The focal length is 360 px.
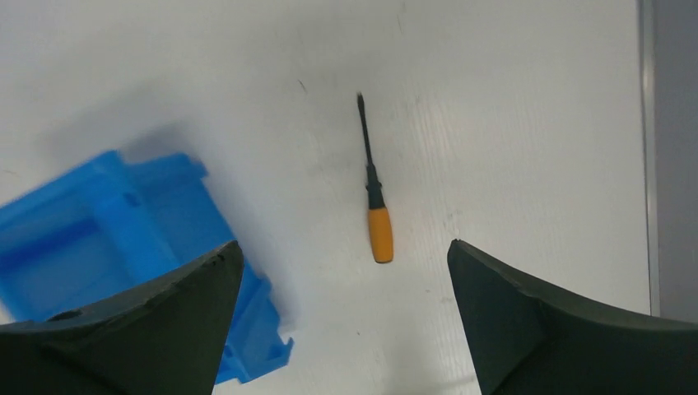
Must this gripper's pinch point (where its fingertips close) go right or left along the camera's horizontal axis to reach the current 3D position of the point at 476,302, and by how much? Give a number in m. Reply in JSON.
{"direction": "right", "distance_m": 0.042}

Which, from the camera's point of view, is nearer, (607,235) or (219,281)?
(219,281)

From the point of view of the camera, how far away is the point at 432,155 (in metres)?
0.333

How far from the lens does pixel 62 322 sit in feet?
0.207

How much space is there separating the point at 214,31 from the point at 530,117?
0.295 meters

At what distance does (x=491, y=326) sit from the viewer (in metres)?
0.102

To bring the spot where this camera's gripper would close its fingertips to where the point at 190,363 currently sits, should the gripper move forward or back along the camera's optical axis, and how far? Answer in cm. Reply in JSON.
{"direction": "back", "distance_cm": 5.2}

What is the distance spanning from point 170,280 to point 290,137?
9.90 inches

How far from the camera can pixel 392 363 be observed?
1.314 feet

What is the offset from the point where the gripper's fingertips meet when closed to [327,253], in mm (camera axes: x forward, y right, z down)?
(215, -23, 35)

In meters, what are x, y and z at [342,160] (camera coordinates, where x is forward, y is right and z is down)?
(0.338, -0.008, -0.039)

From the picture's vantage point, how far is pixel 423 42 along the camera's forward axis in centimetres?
30.8

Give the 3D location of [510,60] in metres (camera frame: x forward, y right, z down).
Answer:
(0.309, 0.141, -0.125)

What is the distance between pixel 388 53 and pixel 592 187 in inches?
9.11

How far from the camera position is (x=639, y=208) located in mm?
341

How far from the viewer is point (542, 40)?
30.5 centimetres

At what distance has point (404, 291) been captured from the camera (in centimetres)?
37.4

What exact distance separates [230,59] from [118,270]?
249 mm

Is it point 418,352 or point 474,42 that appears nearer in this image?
point 474,42

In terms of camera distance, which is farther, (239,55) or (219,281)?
(239,55)

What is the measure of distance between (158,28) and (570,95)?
1.228 feet

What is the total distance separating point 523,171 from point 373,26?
0.633ft

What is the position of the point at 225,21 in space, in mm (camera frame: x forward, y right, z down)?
(308, -111, -159)

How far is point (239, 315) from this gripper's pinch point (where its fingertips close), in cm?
20.0

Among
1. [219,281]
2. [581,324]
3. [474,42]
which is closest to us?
[581,324]

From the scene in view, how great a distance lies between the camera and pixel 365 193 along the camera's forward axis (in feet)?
1.135

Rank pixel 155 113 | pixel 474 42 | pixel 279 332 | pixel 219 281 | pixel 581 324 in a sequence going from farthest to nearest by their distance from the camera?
1. pixel 279 332
2. pixel 155 113
3. pixel 474 42
4. pixel 219 281
5. pixel 581 324
